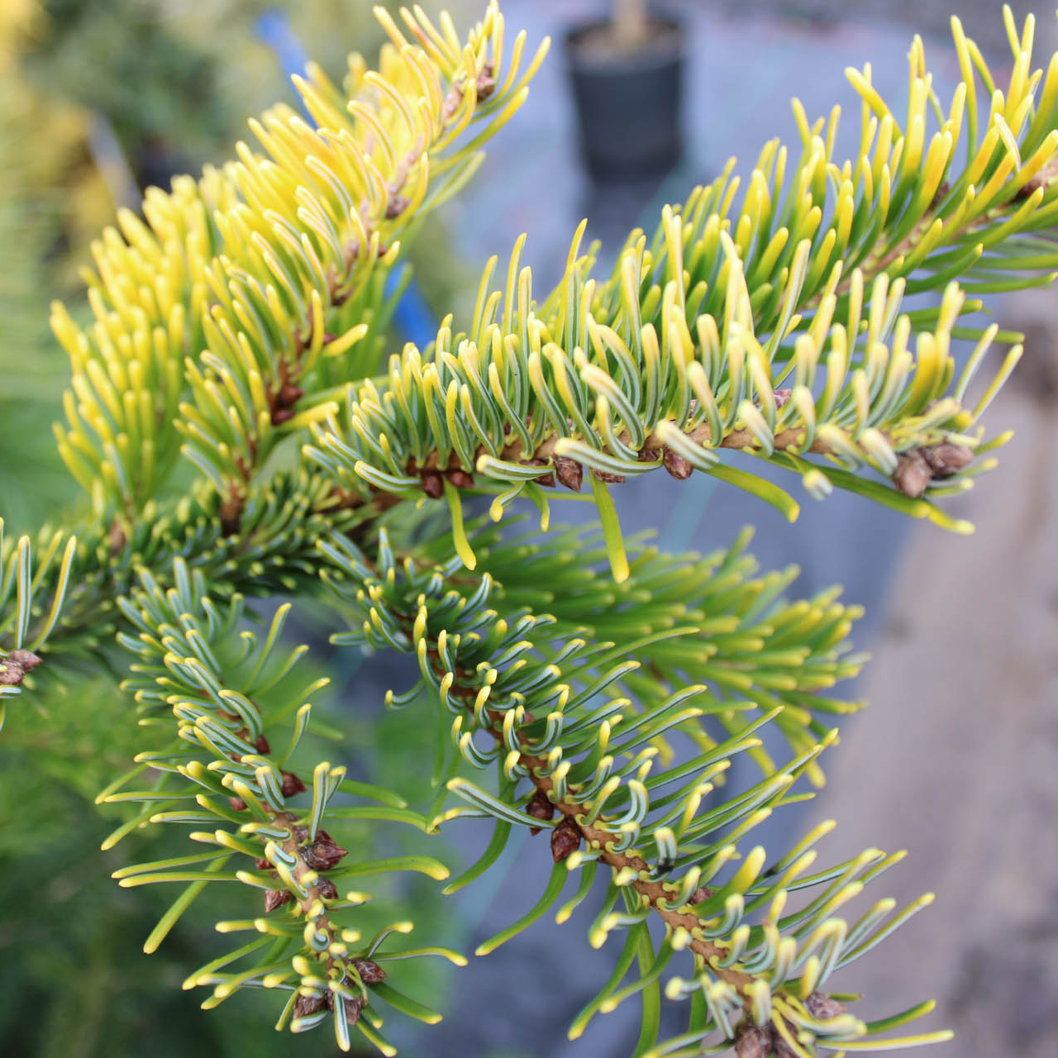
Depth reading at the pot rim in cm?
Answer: Approximately 187cm.
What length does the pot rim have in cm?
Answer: I'd guess 19cm.
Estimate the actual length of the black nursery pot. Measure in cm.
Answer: About 27cm.
